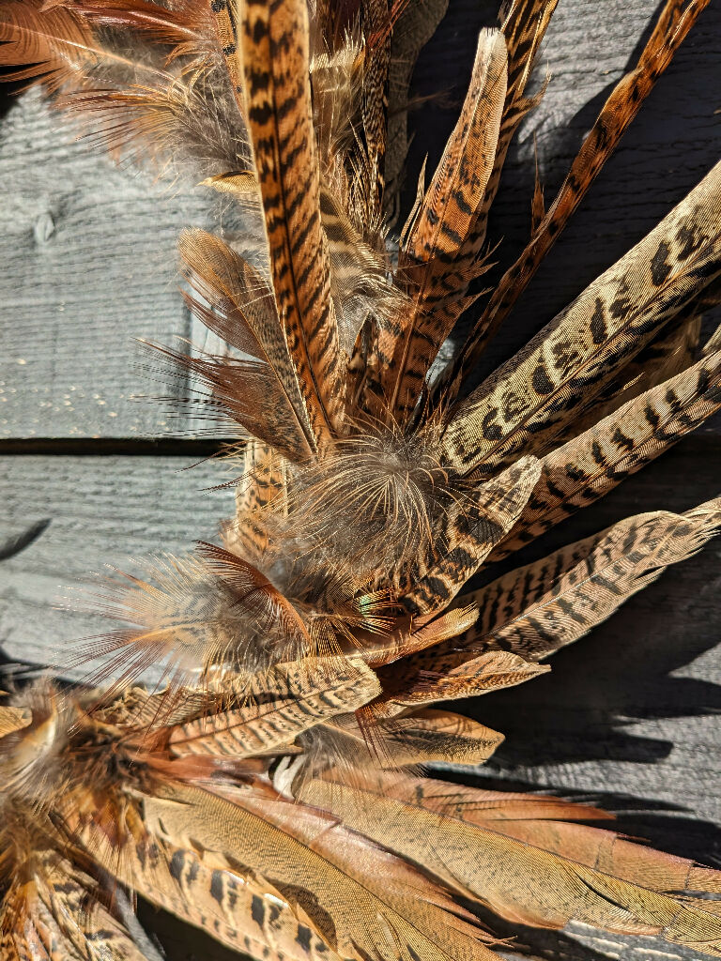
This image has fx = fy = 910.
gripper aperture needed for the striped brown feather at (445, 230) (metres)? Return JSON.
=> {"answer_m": 0.022}
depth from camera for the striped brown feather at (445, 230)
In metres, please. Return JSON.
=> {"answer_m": 0.281}
